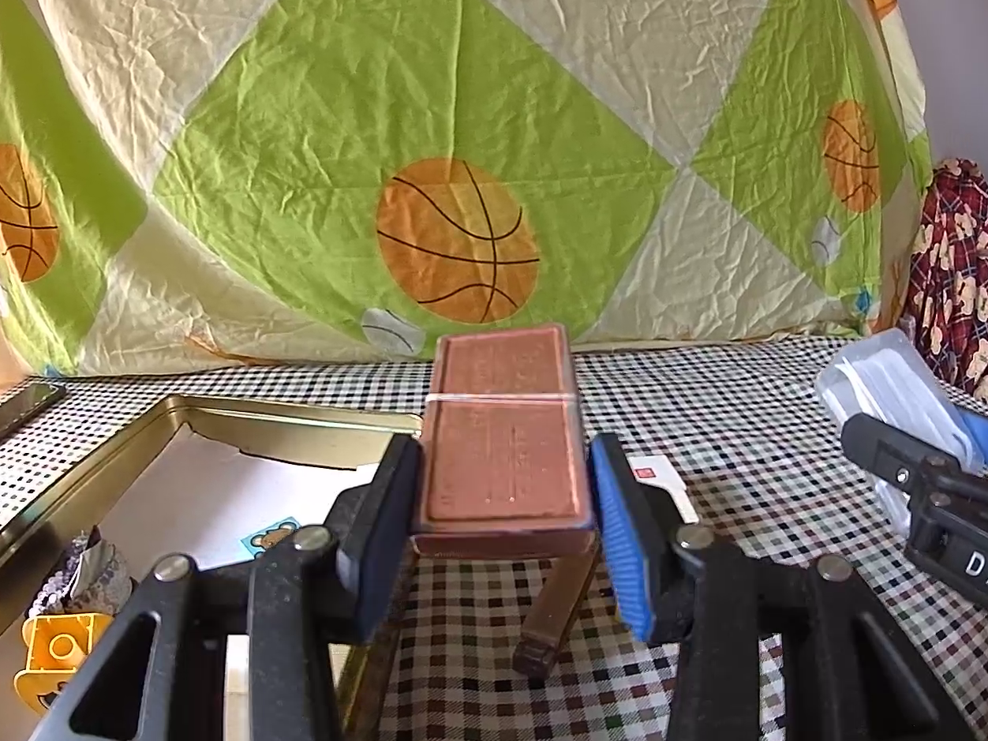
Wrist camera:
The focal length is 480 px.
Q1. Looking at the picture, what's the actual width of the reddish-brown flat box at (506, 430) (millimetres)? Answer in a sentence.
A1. Edge to edge, the reddish-brown flat box at (506, 430) spans 40 mm.

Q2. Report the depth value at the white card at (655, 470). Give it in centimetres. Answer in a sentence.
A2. The white card at (655, 470) appears at a camera distance of 26.9 cm.

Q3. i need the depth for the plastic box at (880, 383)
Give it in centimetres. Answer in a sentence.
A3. In this image, the depth of the plastic box at (880, 383) is roughly 14.8 cm.

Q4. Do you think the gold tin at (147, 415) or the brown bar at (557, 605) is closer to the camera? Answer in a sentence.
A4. Comparing the gold tin at (147, 415) and the brown bar at (557, 605), the smaller distance from the camera belongs to the brown bar.

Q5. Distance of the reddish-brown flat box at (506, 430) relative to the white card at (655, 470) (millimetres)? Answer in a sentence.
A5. The vector from the white card at (655, 470) to the reddish-brown flat box at (506, 430) has a length of 185 mm.

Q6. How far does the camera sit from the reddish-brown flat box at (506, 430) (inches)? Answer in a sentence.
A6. The range from the camera to the reddish-brown flat box at (506, 430) is 4.7 in.

